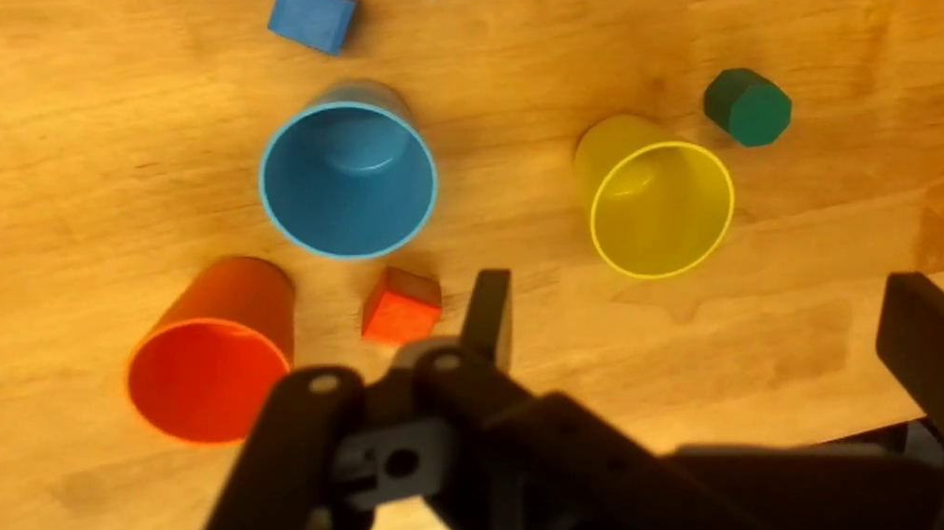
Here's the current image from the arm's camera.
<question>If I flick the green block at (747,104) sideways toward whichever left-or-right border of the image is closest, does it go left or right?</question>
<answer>Right.</answer>
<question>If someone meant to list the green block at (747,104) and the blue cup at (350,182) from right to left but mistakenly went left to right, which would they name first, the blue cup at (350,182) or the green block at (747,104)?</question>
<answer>The blue cup.</answer>
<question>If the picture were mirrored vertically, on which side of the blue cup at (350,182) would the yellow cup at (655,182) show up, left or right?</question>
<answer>Right.</answer>
